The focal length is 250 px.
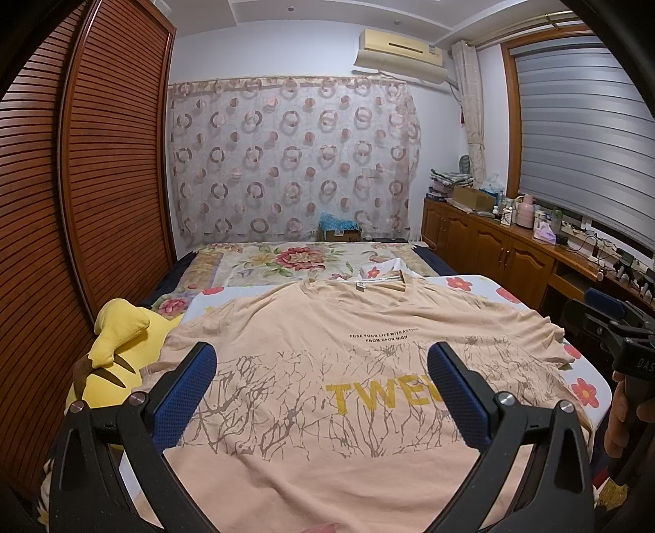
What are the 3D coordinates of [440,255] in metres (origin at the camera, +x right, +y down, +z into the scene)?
(1.032, -0.185, 2.000)

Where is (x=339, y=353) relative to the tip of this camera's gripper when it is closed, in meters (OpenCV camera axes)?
(0.025, 0.061, 0.177)

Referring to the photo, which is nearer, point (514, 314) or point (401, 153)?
point (514, 314)

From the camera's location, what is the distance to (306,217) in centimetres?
210.4

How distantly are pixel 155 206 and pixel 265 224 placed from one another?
114.1 centimetres

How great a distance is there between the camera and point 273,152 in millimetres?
1838

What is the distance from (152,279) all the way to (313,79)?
1859mm

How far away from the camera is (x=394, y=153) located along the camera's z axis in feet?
6.305

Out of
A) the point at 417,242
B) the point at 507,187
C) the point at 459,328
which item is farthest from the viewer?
the point at 417,242

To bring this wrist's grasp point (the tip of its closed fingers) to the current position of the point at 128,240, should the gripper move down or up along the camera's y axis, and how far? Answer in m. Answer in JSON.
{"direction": "up", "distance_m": 0.174}

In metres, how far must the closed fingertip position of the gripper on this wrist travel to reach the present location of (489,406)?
0.090

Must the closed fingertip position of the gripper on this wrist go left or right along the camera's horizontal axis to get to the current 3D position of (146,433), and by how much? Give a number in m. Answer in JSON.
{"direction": "left", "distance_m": 0.047}

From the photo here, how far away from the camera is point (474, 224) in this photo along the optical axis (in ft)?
5.025

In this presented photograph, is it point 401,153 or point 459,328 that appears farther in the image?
point 401,153

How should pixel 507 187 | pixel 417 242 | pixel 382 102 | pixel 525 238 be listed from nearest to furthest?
pixel 525 238 → pixel 507 187 → pixel 382 102 → pixel 417 242

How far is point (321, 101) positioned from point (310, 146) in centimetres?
40.1

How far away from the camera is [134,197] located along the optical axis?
2.619 ft

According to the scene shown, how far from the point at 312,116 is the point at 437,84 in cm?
126.1

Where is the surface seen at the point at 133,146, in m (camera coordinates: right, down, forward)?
(-0.752, -0.526, 0.713)

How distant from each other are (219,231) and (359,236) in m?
1.186

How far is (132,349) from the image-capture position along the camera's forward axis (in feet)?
1.327

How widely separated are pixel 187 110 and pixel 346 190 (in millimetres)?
1536

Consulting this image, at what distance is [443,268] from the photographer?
4.134ft

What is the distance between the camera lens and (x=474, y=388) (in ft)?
0.222

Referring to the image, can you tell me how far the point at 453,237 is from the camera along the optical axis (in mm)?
1804

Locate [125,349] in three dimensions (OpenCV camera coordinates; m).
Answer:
(-0.398, 0.149, 0.391)
